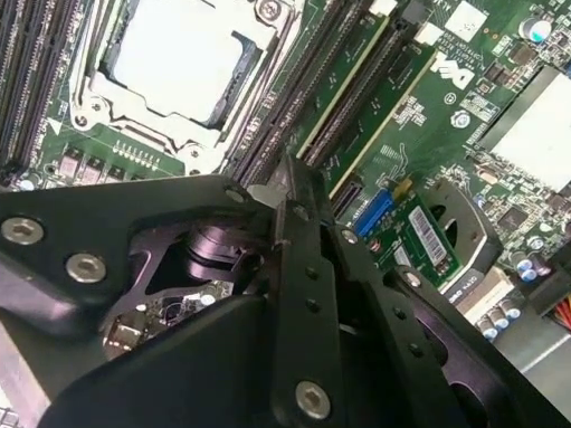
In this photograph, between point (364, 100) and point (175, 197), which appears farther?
point (364, 100)

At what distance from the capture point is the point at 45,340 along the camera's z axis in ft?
0.220

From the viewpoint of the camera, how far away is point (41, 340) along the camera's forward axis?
0.219 feet

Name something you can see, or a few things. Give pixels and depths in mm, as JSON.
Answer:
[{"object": "processor socket", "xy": [179, 44], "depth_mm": 171}]

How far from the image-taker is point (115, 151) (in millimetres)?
202

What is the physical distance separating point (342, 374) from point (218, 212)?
5.3 centimetres

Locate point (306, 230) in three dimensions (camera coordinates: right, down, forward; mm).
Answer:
(6, 4, 120)

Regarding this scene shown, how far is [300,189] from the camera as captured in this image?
0.480 feet

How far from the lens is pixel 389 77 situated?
175mm

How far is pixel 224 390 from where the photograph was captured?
67mm

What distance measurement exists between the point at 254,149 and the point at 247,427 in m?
0.153

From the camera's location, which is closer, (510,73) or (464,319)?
(464,319)

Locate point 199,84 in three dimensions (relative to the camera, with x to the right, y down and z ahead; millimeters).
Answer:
(-35, -53, 180)

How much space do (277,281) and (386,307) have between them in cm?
2.6

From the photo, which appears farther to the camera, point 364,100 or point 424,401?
point 364,100

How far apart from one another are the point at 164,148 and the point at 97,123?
3.2 cm

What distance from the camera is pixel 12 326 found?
0.066 metres

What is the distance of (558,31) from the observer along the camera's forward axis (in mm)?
182
